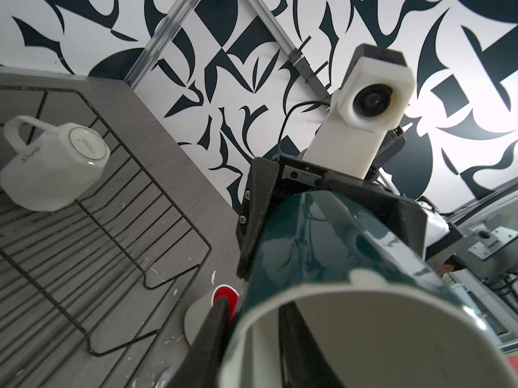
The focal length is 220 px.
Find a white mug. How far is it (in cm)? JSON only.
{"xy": [51, 168], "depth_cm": 26.0}
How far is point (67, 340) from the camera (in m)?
0.27
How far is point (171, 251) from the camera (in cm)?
46.5
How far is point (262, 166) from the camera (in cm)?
15.3
